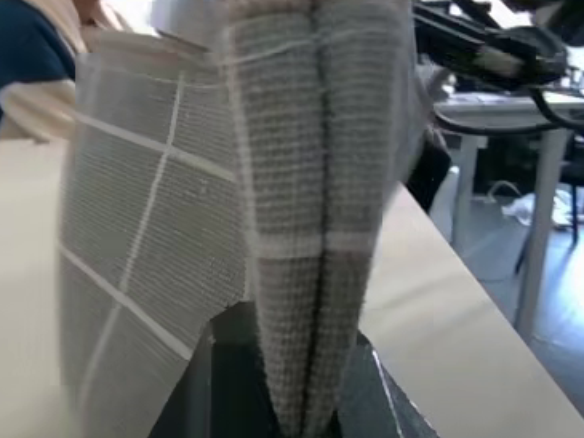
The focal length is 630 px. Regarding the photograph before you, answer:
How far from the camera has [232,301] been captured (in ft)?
0.369

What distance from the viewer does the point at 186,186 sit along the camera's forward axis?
0.127 metres

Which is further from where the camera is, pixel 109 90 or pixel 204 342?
pixel 109 90

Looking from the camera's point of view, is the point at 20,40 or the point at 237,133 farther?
the point at 20,40

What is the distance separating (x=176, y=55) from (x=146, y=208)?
0.107ft

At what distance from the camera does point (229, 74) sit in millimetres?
65

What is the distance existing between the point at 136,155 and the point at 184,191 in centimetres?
2.1

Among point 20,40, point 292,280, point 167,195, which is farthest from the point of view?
point 20,40

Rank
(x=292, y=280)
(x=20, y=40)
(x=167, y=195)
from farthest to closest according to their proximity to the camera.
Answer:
(x=20, y=40)
(x=167, y=195)
(x=292, y=280)

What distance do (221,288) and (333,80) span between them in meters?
0.060

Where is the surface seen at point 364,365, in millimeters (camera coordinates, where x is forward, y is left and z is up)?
(70, -8, -16)

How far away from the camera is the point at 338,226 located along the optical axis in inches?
2.49

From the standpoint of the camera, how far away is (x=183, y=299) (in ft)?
0.405

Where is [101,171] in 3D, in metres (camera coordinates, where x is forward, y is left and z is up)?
(0.152, 0.047, 0.012)

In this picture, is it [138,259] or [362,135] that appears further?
[138,259]

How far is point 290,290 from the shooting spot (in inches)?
2.46

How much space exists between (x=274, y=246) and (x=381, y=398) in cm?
2.0

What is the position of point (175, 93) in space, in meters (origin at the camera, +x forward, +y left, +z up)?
(0.132, 0.025, 0.026)

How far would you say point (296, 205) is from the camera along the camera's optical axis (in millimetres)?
63

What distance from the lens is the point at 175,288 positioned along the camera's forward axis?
0.126 metres

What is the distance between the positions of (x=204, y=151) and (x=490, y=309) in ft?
0.737

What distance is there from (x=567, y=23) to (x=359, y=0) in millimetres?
265

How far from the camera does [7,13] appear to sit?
0.916 meters
